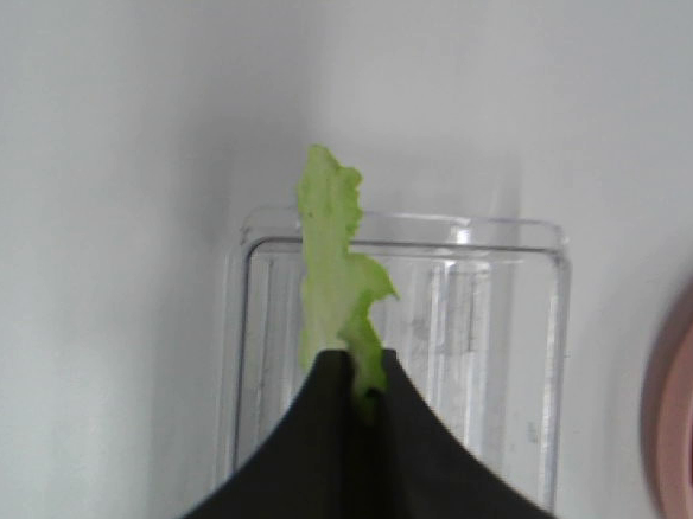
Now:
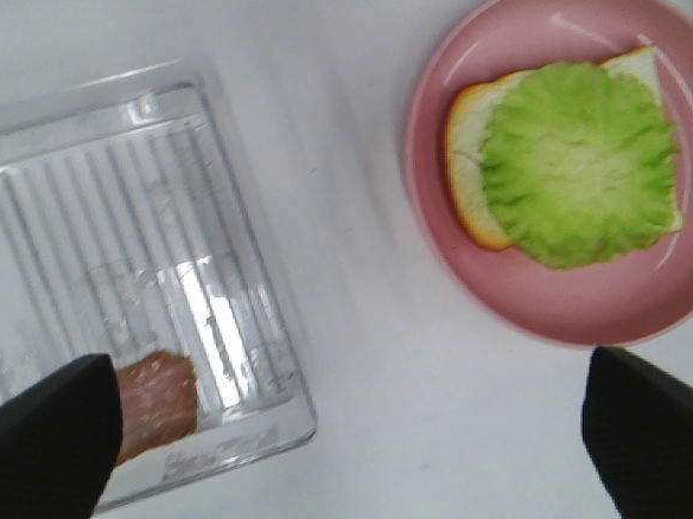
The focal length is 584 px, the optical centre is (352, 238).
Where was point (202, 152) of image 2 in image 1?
[471, 304]
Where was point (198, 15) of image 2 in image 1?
[511, 160]
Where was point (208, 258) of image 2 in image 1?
hidden
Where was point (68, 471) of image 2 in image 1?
on the gripper
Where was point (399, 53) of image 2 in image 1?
[675, 261]
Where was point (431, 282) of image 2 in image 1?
[640, 510]
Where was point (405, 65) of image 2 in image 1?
[677, 274]
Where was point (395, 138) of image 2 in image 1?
[650, 345]
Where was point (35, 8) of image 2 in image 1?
[360, 96]
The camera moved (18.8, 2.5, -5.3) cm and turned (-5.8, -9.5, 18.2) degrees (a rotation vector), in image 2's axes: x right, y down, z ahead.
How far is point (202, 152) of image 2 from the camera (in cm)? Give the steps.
In image 1: (471, 304)
Lens distortion: small
Corrected for the turn = (471, 304) rotated by (5.8, 9.5, -18.2) degrees = (580, 189)
Parallax in x = 580 - 202 = 378 px
Pixels from centre = 580 - 352 = 228 px
Depth = (focal length * move right - pixels from centre * move ahead) / parallax = (584 * 18.8 - 228 * (-5.3)) / 378 = (10979.2 - (-1208.4)) / 378 = 12187.6 / 378 = 32.2 cm
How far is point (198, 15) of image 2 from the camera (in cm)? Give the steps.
In image 1: (511, 160)
Lens distortion: small
Corrected for the turn = (511, 160) rotated by (5.8, 9.5, -18.2) degrees = (579, 27)
Parallax in x = 579 - 198 = 381 px
Pixels from centre = 579 - 352 = 227 px
Depth = (focal length * move right - pixels from centre * move ahead) / parallax = (584 * 18.8 - 227 * (-5.3)) / 381 = (10979.2 - (-1203.1)) / 381 = 12182.3 / 381 = 32.0 cm
